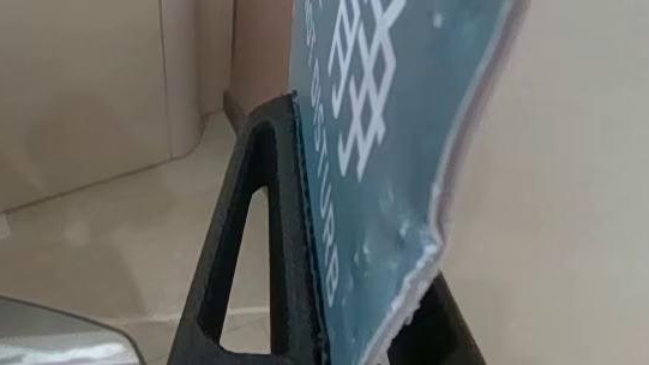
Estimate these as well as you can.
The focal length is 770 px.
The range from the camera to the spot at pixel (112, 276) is 86.9 cm.
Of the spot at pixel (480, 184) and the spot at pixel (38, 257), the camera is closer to the spot at pixel (480, 184).
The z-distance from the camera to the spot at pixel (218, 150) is 94.4 cm.
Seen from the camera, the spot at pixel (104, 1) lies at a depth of 74.2 cm.
